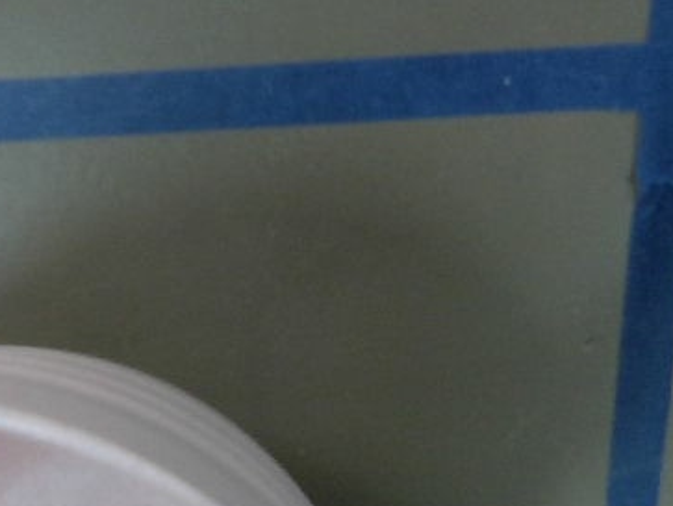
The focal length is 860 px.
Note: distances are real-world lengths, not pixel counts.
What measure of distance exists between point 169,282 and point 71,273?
1.8 centimetres

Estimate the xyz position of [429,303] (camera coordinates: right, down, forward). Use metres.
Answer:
(0.016, 0.009, 0.153)

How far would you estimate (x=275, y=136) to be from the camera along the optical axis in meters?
0.145

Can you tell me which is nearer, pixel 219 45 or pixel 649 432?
pixel 219 45

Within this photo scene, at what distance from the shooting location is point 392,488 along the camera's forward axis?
0.535ft

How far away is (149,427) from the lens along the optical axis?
0.409 ft

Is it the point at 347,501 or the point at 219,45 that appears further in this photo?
the point at 347,501

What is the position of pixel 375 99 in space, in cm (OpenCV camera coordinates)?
(0.6, -2.5, 14.4)

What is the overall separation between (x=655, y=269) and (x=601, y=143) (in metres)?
0.025

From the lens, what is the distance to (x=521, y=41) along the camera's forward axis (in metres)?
0.142

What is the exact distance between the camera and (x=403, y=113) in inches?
5.69

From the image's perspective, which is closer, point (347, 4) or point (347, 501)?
point (347, 4)

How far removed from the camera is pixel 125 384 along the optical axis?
13.9 centimetres

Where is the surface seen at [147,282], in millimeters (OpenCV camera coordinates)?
(-34, 5, 151)

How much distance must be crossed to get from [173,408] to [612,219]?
3.16 inches

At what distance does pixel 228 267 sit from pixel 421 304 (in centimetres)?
3.5

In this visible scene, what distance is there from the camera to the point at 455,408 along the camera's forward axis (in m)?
0.159

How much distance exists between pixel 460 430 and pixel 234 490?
5.3cm

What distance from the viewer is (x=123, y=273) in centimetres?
15.1

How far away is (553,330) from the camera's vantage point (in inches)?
6.10

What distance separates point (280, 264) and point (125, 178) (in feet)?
0.100
